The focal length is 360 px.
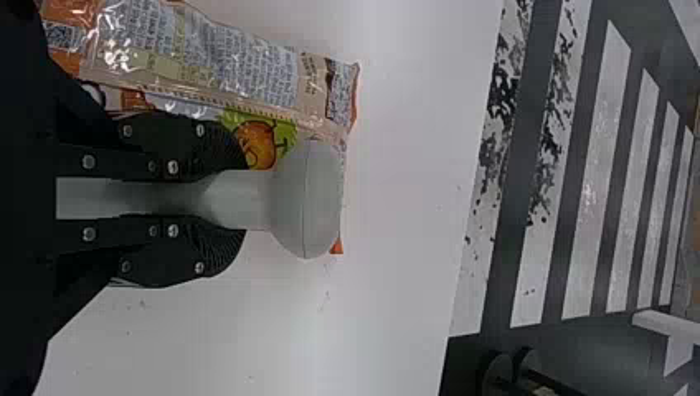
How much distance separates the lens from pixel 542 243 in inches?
89.88

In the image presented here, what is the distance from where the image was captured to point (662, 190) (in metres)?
3.961

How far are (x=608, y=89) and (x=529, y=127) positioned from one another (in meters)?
1.260

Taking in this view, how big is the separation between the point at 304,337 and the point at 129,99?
0.254 meters

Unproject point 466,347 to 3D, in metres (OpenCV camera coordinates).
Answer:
(0.576, 0.786, 1.855)

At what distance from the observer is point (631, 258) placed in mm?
3464

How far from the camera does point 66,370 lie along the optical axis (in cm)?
23.6

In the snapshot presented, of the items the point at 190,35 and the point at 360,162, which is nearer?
the point at 190,35

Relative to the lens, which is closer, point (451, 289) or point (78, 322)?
point (78, 322)

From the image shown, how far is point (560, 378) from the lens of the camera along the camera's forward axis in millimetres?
2651

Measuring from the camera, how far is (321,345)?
0.359 m

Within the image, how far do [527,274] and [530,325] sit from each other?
0.366 meters

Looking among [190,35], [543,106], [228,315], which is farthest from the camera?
[543,106]

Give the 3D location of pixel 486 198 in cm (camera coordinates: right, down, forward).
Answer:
(67.3, 1.2, 184.6)

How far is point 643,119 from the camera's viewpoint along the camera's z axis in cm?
332.0

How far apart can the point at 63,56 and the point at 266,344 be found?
10.15 inches

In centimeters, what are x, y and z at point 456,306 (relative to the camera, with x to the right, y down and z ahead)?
(49.8, 54.3, 176.9)

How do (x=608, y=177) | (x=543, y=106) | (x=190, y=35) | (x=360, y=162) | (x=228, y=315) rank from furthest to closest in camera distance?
(x=608, y=177)
(x=543, y=106)
(x=360, y=162)
(x=228, y=315)
(x=190, y=35)

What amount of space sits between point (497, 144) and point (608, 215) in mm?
1800

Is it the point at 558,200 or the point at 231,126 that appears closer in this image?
the point at 231,126

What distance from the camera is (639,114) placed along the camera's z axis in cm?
324.1

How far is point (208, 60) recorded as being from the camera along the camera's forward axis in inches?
8.48

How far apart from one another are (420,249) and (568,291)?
2697 millimetres
